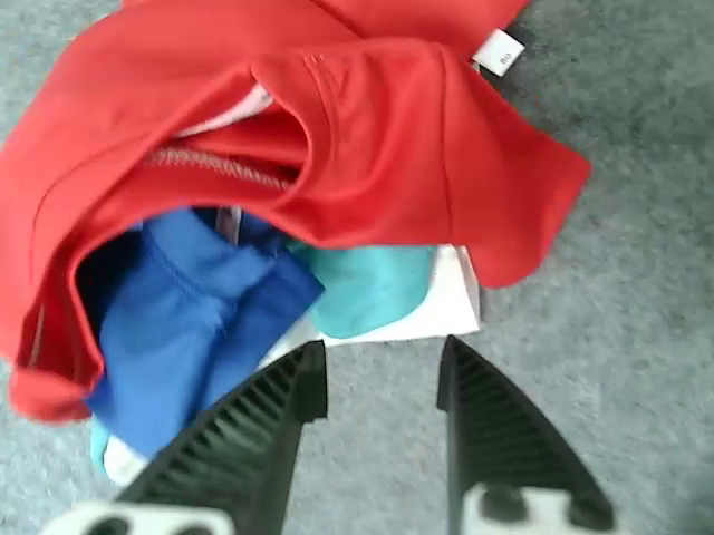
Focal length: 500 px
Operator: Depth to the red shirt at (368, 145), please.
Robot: 164 mm
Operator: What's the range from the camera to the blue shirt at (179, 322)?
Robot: 162 mm
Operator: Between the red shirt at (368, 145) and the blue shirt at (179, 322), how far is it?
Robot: 84 mm
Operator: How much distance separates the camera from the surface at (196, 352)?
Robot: 159 mm
